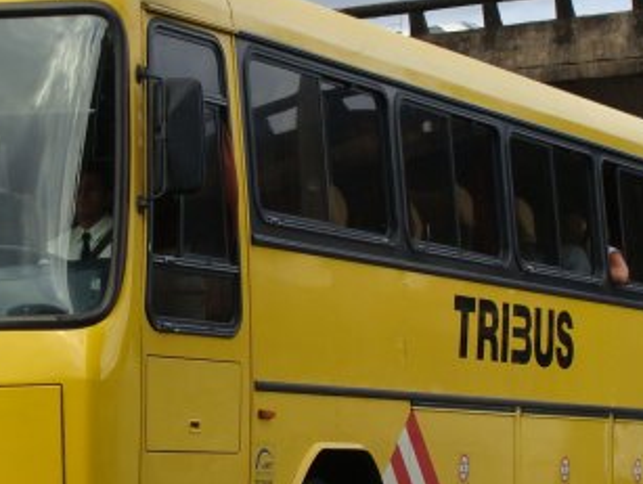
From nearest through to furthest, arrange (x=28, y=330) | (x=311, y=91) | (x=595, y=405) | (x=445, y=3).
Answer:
1. (x=28, y=330)
2. (x=311, y=91)
3. (x=595, y=405)
4. (x=445, y=3)

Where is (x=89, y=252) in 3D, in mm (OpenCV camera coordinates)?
(-926, 41, 9570)

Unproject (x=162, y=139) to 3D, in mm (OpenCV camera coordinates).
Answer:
(-651, -420, 9846)

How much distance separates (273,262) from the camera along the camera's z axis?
1078 centimetres

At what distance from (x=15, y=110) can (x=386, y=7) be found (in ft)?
77.1

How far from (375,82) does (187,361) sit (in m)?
2.66

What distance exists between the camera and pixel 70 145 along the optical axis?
968cm

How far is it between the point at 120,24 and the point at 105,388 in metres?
1.56

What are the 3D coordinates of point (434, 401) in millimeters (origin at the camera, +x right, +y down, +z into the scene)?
(578, 813, 12306)

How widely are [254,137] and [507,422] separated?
305 cm

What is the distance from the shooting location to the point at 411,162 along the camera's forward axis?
12365mm

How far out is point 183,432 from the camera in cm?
993

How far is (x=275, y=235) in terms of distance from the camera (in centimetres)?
1084

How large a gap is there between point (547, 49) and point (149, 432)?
23.0 meters

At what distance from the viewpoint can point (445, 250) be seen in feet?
41.3

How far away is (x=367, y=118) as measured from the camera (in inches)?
473

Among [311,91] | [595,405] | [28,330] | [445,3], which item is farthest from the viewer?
[445,3]

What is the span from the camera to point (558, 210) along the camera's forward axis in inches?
557

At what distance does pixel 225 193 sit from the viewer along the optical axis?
1049 cm

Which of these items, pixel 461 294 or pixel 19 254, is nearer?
pixel 19 254

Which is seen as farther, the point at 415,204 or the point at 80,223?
the point at 415,204

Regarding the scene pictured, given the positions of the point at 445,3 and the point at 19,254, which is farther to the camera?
the point at 445,3

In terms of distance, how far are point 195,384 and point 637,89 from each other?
74.0 feet
